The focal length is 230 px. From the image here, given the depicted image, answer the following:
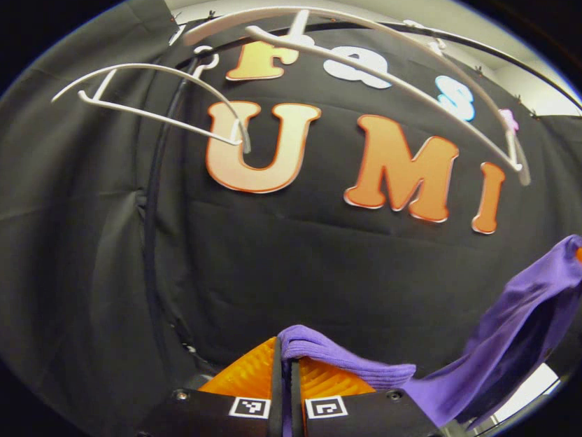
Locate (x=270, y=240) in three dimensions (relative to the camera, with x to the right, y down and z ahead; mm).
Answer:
(-60, 73, 647)

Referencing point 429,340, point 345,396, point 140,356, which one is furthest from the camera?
point 429,340

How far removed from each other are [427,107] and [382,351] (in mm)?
1024

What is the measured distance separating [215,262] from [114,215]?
14.85 inches

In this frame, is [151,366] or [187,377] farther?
[187,377]

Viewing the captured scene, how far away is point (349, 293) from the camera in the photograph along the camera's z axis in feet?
2.115

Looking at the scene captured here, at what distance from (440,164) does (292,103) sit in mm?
497

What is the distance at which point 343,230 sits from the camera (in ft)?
2.036

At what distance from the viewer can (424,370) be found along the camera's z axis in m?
0.653

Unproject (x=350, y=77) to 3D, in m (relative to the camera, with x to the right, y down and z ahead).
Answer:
(0.189, -0.521, 0.568)

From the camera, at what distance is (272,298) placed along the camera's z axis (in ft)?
2.208

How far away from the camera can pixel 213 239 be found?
679mm

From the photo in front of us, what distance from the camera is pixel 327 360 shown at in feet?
0.318

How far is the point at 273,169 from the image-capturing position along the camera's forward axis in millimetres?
615

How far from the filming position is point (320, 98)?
1.893 ft

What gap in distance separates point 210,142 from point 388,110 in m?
0.564

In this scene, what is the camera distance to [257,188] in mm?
627

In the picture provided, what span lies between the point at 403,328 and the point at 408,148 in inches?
27.45

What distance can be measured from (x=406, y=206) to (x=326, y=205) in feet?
0.800

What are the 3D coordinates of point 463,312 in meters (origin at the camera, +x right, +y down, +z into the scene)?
(0.670, 0.392, 0.594)

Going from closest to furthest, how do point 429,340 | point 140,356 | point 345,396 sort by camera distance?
point 345,396 < point 140,356 < point 429,340

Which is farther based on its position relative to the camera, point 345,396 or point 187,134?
point 187,134

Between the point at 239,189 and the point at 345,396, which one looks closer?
the point at 345,396
